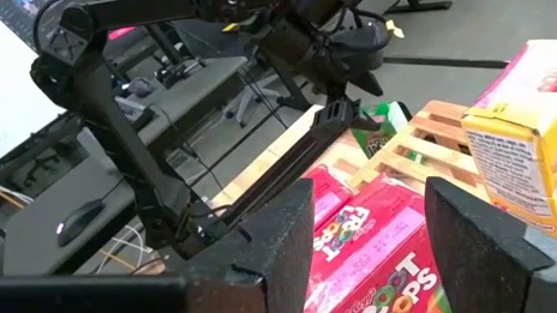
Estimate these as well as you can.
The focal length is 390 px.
Estimate the gripper-frame move that brings the fingertips to the red box at pixel (376, 301). Reply in plain English.
That's 0.5 cm to the right, 6.6 cm down and 2.6 cm forward.
How far does the TCP still need to travel forward to reach the level of the yellow box at pixel (541, 124)? Reply in plain English.
Looks like 6.0 cm.
Is the yellow box at pixel (541, 124) sitting left or right of the fingertips? Reply in plain English.
Confirmed: right.
